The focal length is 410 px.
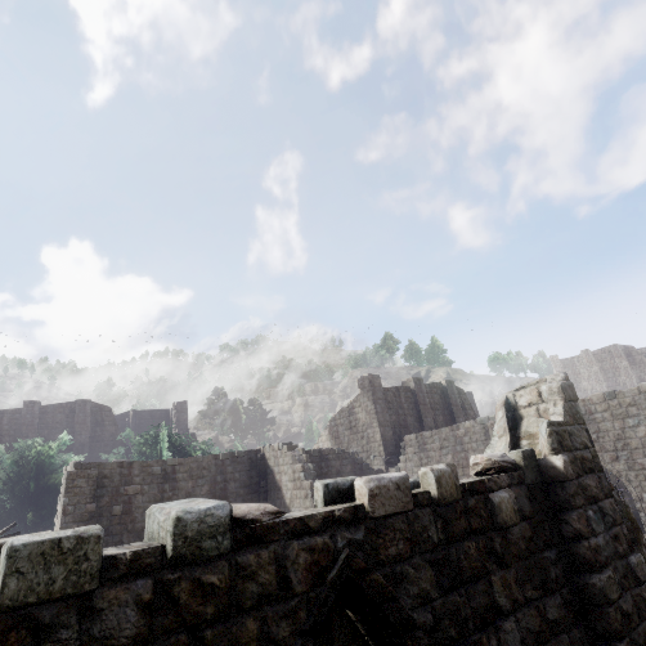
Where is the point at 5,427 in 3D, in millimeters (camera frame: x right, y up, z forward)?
(-28619, -9504, 35855)

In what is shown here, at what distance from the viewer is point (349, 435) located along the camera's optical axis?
3342 cm

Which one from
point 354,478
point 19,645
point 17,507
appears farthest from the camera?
point 17,507

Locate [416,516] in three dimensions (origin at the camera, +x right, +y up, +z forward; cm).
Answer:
(97, -206, 450)

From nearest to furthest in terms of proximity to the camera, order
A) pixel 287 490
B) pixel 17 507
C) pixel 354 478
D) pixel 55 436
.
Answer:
pixel 354 478 < pixel 287 490 < pixel 17 507 < pixel 55 436

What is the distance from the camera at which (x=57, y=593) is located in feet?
8.18

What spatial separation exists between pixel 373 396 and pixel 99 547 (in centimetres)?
2955

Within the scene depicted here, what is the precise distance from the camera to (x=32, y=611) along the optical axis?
2.46m

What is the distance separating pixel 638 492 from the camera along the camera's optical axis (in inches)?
713

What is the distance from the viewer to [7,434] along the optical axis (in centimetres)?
3576

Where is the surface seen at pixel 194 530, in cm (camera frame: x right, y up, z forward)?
(-96, -154, 305)

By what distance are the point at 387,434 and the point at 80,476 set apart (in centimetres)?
2016

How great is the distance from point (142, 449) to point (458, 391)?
92.1 ft

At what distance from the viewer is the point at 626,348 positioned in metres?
73.3

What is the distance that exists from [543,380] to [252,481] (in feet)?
65.9

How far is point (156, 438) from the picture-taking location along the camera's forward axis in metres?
34.3

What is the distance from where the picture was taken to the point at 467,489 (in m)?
5.15

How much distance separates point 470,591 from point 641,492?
18149mm

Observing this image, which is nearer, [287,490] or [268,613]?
[268,613]

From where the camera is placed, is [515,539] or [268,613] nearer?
[268,613]

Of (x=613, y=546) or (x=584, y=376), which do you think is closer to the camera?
(x=613, y=546)

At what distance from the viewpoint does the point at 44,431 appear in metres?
37.1

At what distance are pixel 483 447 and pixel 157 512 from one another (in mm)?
23676
